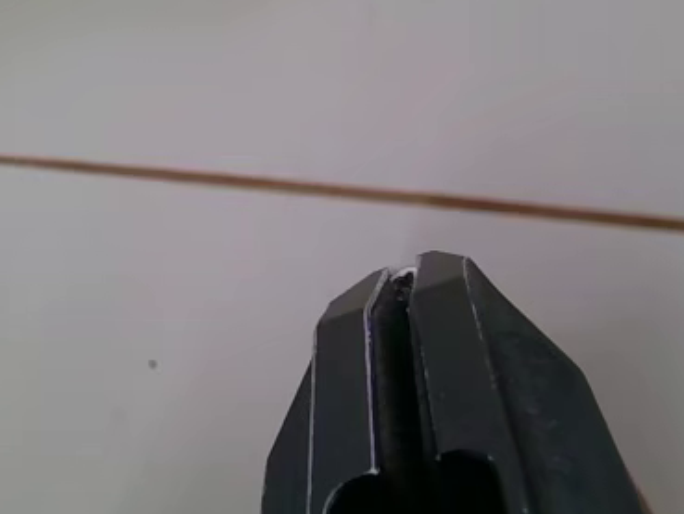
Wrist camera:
Which one is closer to the lens, the spot at pixel (534, 409) or the spot at pixel (636, 203), in this image? Answer: The spot at pixel (534, 409).
i need the depth for the spot at pixel (605, 205) Answer: Roughly 13.2 centimeters.
Measure the spot at pixel (418, 219) to the spot at pixel (512, 312), straight line. Answer: Roughly 7.1 centimeters.
Less than 3 centimeters between the lens and the spot at pixel (581, 446)? Write 1 for yes and 0 for no. Answer: 0
is the spot at pixel (473, 197) further away than 6 centimeters from cam
Write 1 for yes and 0 for no. Answer: 1
Depth to the spot at pixel (418, 219), please. Answer: Roughly 14.5 centimeters.
